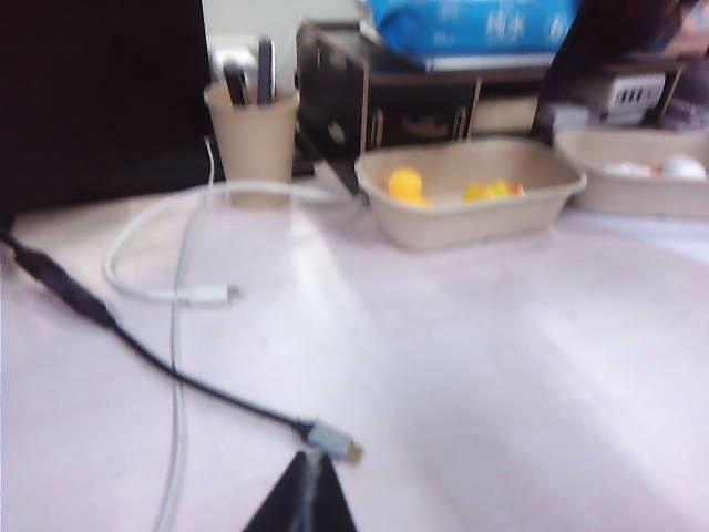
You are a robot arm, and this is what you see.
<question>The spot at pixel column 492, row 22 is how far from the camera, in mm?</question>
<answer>437</answer>
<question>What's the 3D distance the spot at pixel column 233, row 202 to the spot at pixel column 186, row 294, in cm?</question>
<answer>13.9</answer>
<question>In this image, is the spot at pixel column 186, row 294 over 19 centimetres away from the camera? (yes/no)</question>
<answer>yes</answer>
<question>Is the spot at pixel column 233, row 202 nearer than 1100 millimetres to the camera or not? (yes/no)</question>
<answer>yes</answer>
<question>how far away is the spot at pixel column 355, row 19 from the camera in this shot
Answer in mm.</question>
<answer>558</answer>
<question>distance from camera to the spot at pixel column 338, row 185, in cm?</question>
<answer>48.6</answer>
